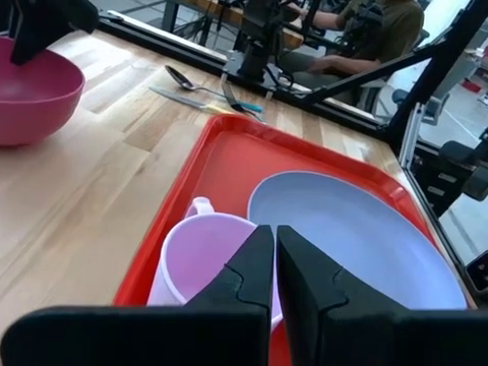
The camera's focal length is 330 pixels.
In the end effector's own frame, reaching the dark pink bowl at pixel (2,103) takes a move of 21.7 cm to the left, 2.7 cm up and 18.4 cm forward.
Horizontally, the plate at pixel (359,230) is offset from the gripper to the right.
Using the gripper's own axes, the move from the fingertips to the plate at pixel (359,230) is 13.7 cm to the right, 14.8 cm down and 29.3 cm forward.
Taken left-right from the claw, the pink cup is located 4.3 cm to the left.
